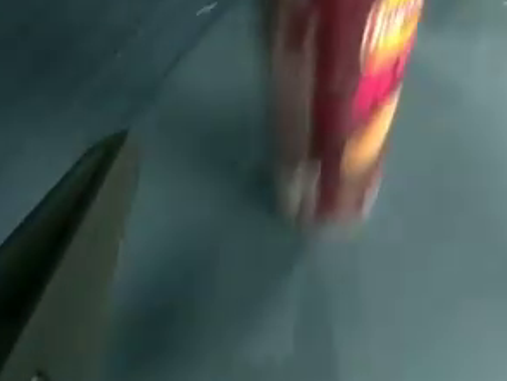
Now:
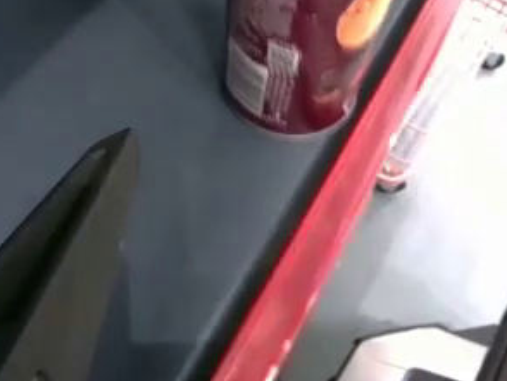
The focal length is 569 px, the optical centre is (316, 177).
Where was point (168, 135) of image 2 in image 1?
[398, 378]
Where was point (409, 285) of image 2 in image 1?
out of view
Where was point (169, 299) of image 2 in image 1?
out of view
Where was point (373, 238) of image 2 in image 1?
hidden
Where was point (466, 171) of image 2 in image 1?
out of view
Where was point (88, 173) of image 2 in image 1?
on the gripper
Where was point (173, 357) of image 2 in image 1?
out of view
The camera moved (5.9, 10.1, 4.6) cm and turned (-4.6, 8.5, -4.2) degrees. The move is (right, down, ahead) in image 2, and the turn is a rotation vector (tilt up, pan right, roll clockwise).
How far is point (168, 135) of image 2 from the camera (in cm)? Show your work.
Same point in image 1: (398, 378)
Lens distortion: small
Without the rotation = (398, 378) rotated by (4.6, -8.5, 4.2) degrees = (299, 329)
Shift in y = 329 - 135 = 194 px
Pixels from centre = 329 - 177 = 152 px
Depth = (focal length * move down - pixels from centre * move ahead) / shift = (569 * 10.1 - 152 * 4.6) / 194 = (5746.9 - 699.2) / 194 = 5047.7 / 194 = 26.0 cm
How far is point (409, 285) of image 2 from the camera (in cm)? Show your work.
Same point in image 1: out of view, so can't triangulate
Estimated depth ≈ 125.9 cm
